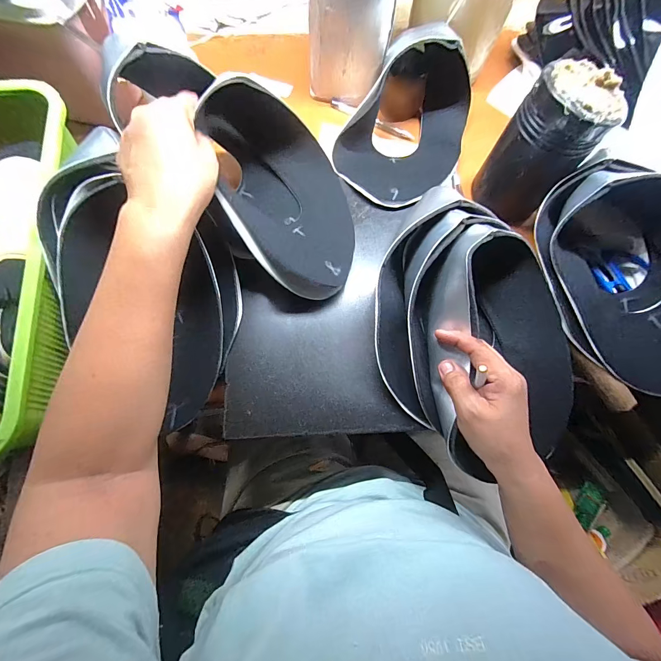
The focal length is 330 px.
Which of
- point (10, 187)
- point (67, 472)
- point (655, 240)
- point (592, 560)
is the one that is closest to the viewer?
point (67, 472)

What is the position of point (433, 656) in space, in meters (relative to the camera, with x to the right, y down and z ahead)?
(0.062, 0.197, 0.200)

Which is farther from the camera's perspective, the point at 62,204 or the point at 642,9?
the point at 642,9

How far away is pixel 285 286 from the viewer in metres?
0.352

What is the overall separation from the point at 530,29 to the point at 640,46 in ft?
0.626

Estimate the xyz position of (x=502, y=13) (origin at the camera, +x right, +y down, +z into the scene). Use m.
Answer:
(0.224, -0.412, 0.431)

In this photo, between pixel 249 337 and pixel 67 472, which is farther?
pixel 249 337

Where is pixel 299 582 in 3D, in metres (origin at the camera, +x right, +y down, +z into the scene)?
(-0.020, 0.167, 0.219)

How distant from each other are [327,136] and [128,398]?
16.92 inches

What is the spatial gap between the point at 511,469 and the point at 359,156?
1.405ft

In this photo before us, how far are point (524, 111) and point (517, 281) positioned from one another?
0.181 metres

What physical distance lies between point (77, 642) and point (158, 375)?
157 millimetres

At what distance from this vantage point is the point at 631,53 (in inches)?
14.84

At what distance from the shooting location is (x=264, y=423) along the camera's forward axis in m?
0.352

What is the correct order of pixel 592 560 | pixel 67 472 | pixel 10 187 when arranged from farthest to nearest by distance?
1. pixel 10 187
2. pixel 592 560
3. pixel 67 472

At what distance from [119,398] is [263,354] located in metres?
0.156

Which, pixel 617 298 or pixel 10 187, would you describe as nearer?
pixel 10 187

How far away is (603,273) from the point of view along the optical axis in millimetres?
414

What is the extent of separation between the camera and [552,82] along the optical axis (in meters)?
0.320

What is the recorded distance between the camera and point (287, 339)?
1.246 feet

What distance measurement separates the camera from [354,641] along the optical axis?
202 millimetres

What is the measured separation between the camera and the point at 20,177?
341 mm

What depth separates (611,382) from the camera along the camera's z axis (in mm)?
370
